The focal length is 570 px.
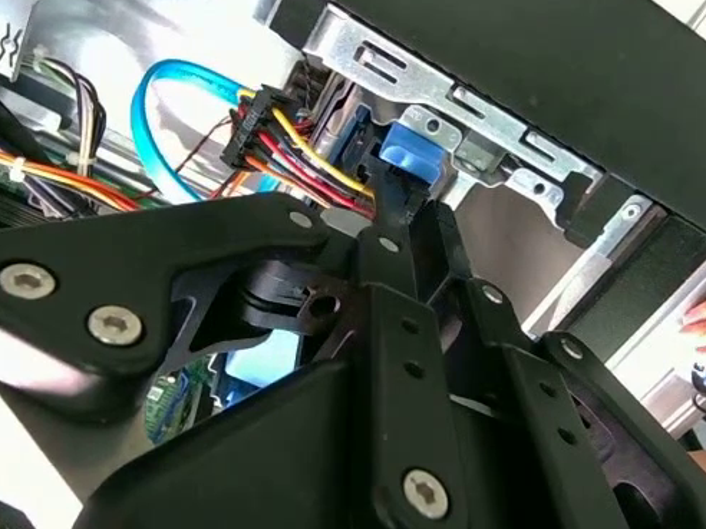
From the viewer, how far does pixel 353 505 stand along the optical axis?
0.216ft

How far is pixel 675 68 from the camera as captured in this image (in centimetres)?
12.7

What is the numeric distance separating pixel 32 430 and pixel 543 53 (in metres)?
0.120

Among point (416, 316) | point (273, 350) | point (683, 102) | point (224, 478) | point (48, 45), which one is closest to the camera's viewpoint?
point (224, 478)

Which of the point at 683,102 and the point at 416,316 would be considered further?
the point at 683,102

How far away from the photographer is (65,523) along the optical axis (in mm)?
63

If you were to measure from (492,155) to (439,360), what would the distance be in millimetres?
84

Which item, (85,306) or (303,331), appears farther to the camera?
(303,331)

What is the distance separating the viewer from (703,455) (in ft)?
1.366

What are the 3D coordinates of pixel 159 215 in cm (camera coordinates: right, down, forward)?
(-3.2, -0.8, 9.4)

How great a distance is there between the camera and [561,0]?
0.120m

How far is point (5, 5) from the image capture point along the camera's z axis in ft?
0.730

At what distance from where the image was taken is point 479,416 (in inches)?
3.65

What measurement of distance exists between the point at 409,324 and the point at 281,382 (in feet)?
0.081

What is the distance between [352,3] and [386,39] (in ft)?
0.038

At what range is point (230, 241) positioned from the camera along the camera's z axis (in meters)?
0.097

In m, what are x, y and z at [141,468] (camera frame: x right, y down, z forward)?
(-0.023, 0.022, 0.062)

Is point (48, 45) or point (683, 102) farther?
point (48, 45)

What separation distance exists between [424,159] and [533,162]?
0.028m

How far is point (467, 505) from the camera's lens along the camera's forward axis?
0.220 feet

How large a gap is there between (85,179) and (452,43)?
0.162 m

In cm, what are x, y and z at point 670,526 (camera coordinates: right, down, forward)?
(5.1, 4.2, 9.0)

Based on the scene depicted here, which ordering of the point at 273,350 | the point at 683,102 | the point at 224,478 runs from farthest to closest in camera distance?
1. the point at 273,350
2. the point at 683,102
3. the point at 224,478
